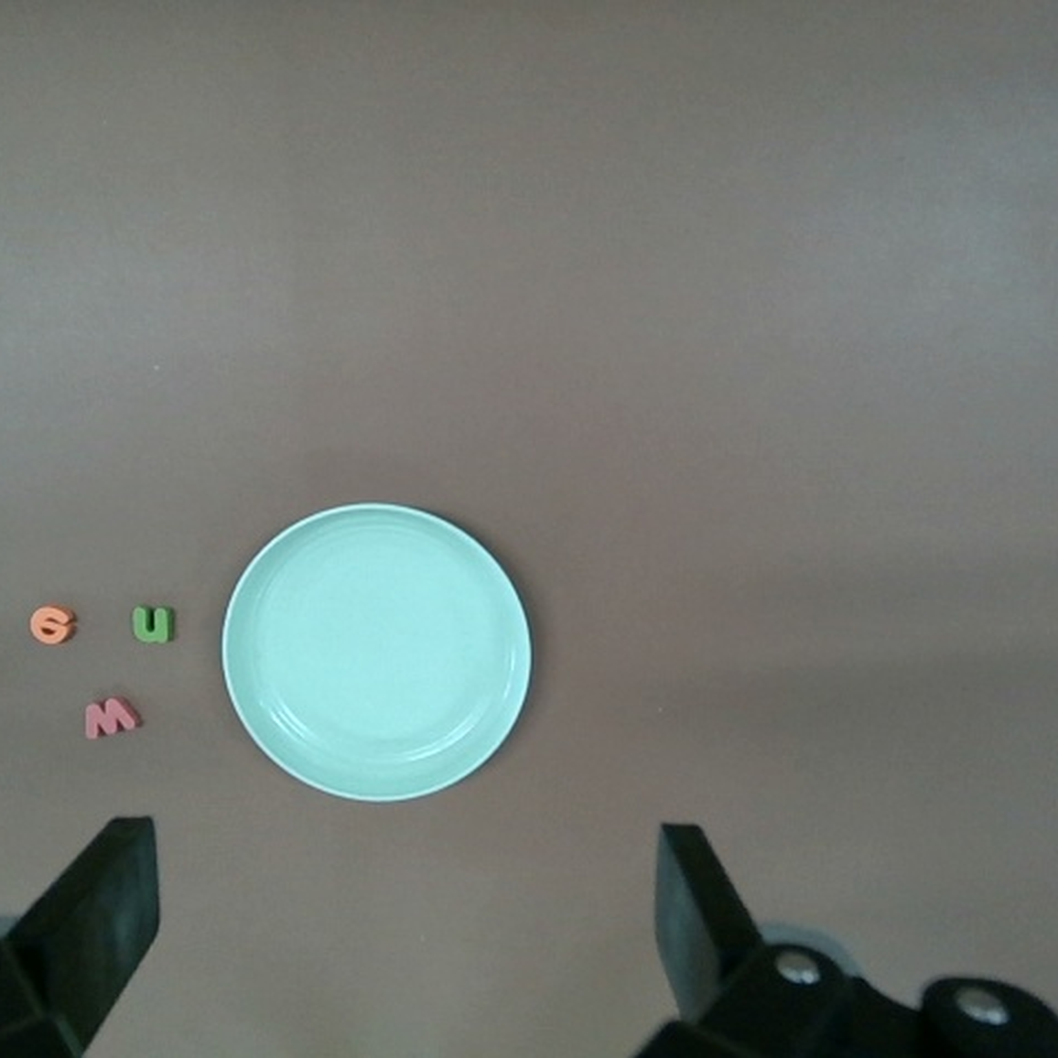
Question: Please work out how wide the green plate is.
Answer: about 7.8 inches

